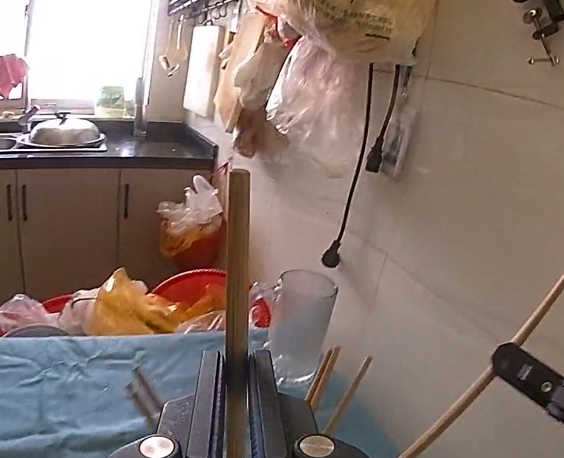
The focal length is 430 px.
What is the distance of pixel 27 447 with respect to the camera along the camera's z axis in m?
0.36

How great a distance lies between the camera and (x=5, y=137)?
1416mm

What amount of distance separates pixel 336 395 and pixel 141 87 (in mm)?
1634

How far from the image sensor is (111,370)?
0.52 meters

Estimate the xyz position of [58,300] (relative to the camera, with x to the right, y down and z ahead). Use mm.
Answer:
(-535, 168, 906)

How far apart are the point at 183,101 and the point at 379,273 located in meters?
1.34

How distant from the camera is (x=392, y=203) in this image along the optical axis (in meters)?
0.69

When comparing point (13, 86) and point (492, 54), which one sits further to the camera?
point (13, 86)

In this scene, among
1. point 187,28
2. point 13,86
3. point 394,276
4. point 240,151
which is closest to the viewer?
point 394,276

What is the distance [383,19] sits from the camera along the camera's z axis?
527mm

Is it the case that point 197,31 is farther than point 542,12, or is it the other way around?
point 197,31

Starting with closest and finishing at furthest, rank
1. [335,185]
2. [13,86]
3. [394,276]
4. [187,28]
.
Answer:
[394,276], [335,185], [13,86], [187,28]

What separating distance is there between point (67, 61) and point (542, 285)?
6.472ft

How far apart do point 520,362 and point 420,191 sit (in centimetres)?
47.0

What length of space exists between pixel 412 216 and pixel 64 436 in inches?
22.55

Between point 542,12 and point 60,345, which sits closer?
point 542,12

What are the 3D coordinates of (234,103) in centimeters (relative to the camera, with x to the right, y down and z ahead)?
(-11.6, -32.0, 104.7)

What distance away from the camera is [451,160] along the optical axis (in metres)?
0.57

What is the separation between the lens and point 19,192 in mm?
1240

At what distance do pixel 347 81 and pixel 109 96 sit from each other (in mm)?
1430

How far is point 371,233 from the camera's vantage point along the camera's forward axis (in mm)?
733

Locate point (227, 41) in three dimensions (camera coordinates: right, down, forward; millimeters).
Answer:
(-168, -627, 1311)

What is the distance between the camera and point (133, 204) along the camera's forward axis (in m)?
1.44
